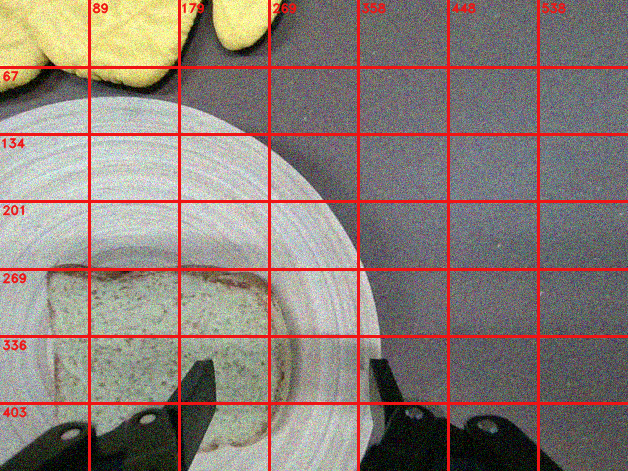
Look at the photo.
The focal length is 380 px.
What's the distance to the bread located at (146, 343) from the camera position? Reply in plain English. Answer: Maybe 22.6 cm.
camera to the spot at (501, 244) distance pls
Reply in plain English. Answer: 24.8 cm from the camera.
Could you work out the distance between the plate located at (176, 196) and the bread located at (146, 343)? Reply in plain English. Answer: Around 9.0 cm.
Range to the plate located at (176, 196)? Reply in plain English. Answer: Its depth is about 22.9 cm.
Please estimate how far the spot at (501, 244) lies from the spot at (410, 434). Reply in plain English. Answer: They're about 18.2 cm apart.
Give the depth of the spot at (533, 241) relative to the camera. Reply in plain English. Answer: Somewhere near 24.8 cm.
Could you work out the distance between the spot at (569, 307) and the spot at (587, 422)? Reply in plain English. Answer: Close to 7.8 cm.
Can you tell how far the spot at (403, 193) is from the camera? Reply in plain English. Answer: The depth is 24.9 cm.
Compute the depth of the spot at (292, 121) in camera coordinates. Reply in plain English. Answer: It's 24.9 cm away.
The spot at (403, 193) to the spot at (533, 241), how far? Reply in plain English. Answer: About 9.1 cm apart.
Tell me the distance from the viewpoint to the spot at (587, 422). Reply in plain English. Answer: Maybe 25.0 cm.
